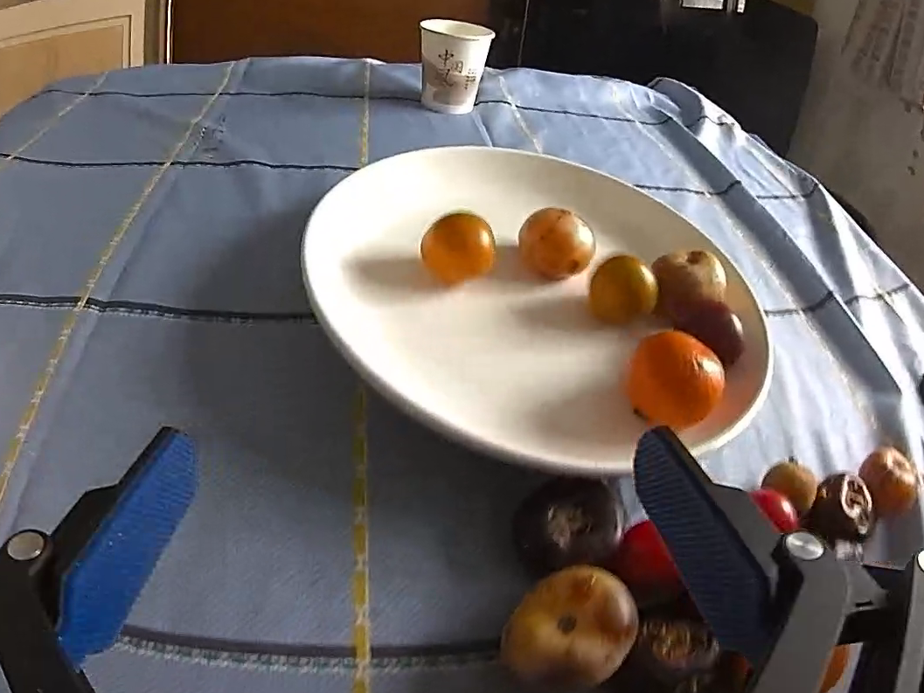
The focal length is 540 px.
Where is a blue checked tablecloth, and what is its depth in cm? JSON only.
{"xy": [213, 251], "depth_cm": 30.8}
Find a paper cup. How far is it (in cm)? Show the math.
Pixel: (455, 64)
Edge pixels: (420, 60), (483, 73)
Size in pixels = sqrt((483 - 420)**2 + (73 - 60)**2) = 64 px
Real size ~ 6.2 cm
Distance = focal length * real size / size in pixels = 540 * 6.2 / 64 = 52.3 cm
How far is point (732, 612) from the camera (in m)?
0.06
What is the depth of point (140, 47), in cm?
107.5
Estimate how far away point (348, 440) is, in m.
0.22
